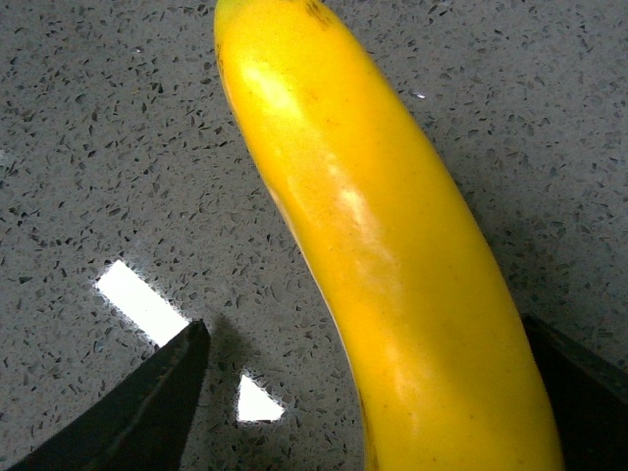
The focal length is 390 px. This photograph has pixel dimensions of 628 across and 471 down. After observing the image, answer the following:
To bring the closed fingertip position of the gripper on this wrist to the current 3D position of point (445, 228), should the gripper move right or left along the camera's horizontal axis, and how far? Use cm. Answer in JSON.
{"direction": "right", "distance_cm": 1.7}

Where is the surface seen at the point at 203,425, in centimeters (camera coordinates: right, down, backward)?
(-3.1, 5.2, -10.8)

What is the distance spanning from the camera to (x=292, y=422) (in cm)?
10.8

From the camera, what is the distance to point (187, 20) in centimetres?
13.2

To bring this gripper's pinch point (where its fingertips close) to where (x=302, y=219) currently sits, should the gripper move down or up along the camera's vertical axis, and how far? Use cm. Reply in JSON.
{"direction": "up", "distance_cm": 2.7}

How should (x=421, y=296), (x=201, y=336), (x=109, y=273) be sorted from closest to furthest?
1. (x=421, y=296)
2. (x=201, y=336)
3. (x=109, y=273)

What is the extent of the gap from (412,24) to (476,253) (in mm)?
93

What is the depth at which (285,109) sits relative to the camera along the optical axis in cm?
7.9

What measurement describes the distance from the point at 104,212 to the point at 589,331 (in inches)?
5.82

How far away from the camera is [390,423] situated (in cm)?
7.2

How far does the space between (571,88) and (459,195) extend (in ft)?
0.255

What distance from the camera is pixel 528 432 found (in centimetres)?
6.8

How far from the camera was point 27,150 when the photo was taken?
12.5 cm

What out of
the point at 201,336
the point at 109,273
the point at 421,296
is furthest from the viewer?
the point at 109,273

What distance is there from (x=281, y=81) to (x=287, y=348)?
7.1 cm

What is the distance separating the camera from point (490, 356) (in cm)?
7.0

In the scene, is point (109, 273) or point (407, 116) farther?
point (109, 273)

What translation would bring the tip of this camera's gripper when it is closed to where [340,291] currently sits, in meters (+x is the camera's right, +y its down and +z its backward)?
(-0.003, -0.012, 0.023)

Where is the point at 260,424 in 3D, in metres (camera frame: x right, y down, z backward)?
(-0.015, 0.051, -0.108)

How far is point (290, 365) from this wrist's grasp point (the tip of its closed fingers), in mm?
22

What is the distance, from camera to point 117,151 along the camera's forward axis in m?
0.124

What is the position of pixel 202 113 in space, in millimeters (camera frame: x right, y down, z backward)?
(-36, -41, -126)

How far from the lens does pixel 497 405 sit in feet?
0.223

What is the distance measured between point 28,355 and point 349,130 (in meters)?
0.112

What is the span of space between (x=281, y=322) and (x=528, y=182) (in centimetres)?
8.6

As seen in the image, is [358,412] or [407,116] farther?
[358,412]

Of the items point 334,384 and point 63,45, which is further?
point 63,45
